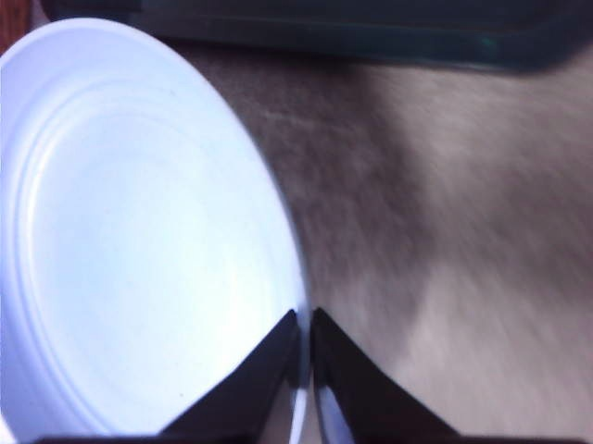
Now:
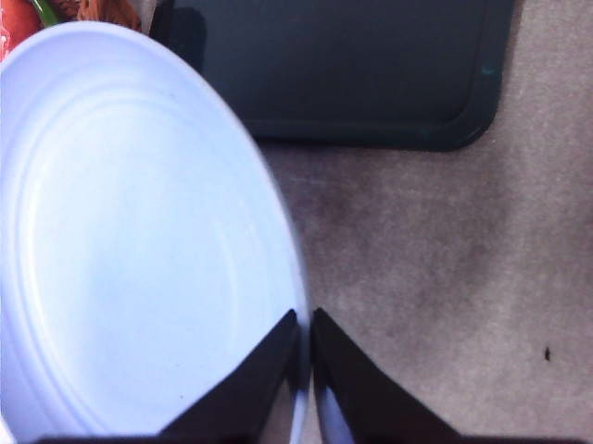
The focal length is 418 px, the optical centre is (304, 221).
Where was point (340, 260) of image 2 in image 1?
[335, 246]
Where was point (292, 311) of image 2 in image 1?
on the gripper
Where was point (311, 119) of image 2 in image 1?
[290, 14]
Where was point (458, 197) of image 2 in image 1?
[535, 160]
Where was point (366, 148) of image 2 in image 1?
[379, 66]
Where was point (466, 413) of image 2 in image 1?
out of view
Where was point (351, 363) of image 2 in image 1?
on the gripper
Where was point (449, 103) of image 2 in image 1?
out of view
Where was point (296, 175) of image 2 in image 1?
[269, 108]
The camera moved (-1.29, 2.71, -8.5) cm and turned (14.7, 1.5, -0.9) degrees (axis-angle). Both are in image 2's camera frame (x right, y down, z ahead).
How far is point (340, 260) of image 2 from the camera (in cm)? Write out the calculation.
Same point in image 1: (335, 246)
Lens distortion: small
With the camera's turn undone = (335, 246) rotated by (-14.7, -1.5, 0.9) degrees = (324, 358)
Parallax in y = 358 - 260 = 98 px
Pixels from centre = 358 - 221 = 137 px
Depth = (focal length * move down - pixels from centre * move ahead) / parallax = (418 * 2.71 - 137 * (-8.5)) / 98 = (1132.78 - (-1164.5)) / 98 = 2297.28 / 98 = 23.4 cm
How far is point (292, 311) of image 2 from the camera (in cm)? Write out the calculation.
Same point in image 1: it moves with the camera, so can't triangulate
Estimated depth ~ 12.2 cm
